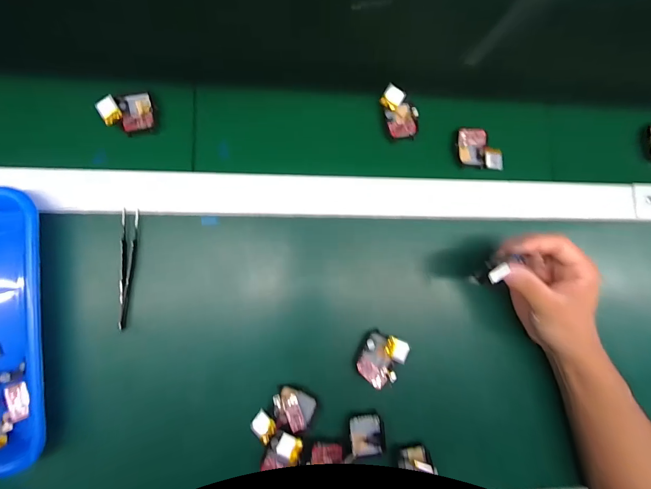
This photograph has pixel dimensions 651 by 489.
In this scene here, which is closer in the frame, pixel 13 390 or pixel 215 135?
pixel 13 390

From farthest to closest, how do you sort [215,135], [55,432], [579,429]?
[215,135], [579,429], [55,432]

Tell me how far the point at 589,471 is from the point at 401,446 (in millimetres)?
190

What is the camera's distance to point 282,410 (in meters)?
0.309

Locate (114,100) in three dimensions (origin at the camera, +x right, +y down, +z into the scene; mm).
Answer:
(-211, -144, 318)

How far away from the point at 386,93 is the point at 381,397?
326 millimetres

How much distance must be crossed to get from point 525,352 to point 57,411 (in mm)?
463

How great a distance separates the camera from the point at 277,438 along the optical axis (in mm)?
310

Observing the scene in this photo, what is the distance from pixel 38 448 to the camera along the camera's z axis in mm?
274

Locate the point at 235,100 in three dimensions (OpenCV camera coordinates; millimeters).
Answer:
(-159, -256, 564)

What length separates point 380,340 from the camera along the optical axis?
1.076ft

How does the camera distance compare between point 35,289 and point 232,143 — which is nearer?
point 35,289

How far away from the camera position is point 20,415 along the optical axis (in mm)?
289

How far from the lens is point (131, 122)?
1.048 feet

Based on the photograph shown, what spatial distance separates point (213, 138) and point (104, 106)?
0.247 meters

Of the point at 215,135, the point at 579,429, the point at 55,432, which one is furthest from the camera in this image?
the point at 215,135

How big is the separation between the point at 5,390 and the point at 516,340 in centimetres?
50.1

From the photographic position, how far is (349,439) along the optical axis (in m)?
0.319

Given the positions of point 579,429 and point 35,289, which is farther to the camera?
point 579,429

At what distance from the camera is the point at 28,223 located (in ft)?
0.926

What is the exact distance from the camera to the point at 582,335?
290 millimetres

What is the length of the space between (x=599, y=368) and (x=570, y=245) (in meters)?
0.123

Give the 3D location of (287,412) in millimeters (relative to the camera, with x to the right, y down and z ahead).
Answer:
(-37, 165, 310)
